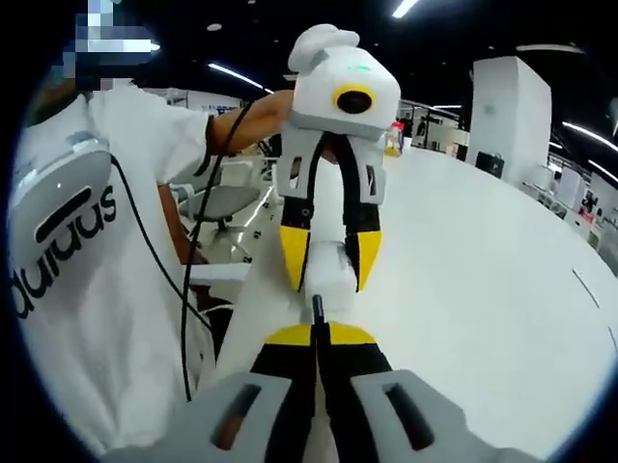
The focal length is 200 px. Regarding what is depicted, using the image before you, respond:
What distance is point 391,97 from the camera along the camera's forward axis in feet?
0.37

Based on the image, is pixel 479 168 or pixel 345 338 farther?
pixel 479 168

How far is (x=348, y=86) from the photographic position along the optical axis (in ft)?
0.34

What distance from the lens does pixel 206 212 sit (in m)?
1.01

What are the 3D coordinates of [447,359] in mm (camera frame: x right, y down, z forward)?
(93, 90, 107)

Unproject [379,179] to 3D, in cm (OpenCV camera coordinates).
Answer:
(4.9, -4.7, 16.1)

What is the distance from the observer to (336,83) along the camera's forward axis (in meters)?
0.11

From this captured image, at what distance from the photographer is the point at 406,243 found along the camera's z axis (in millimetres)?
241

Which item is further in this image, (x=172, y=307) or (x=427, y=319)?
(x=172, y=307)

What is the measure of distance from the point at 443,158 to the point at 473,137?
2273 millimetres

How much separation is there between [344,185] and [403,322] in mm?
128

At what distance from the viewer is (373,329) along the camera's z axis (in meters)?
0.14

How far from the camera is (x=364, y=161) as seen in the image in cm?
16.1

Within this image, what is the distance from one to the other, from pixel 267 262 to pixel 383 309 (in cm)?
11.9

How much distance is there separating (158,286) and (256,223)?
1590 mm

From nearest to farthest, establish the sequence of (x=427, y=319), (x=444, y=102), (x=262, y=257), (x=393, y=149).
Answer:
(x=427, y=319) < (x=262, y=257) < (x=393, y=149) < (x=444, y=102)

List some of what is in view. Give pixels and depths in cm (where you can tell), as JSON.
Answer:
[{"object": "adapter", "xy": [326, 275], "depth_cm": 14.1}, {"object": "dark cable", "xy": [318, 312]}]

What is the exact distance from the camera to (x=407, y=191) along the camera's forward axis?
0.43 meters
